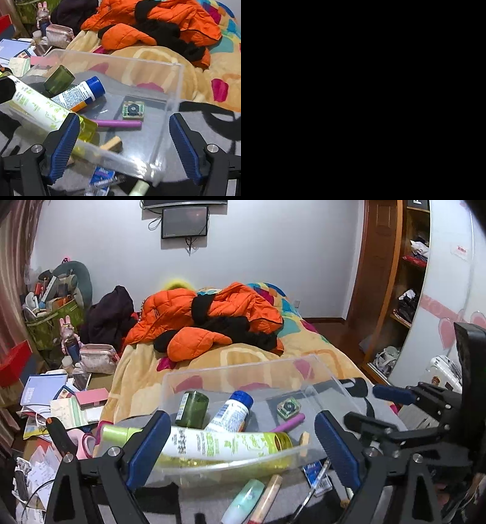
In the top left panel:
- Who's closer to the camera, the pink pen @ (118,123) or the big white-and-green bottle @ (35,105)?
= big white-and-green bottle
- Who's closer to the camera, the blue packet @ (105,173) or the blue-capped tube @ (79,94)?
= blue packet
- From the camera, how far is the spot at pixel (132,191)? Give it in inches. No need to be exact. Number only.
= 7
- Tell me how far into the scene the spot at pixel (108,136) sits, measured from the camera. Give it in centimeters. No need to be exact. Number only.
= 24
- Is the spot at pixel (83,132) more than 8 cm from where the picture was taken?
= Yep.
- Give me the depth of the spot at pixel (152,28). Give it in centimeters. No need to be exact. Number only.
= 54
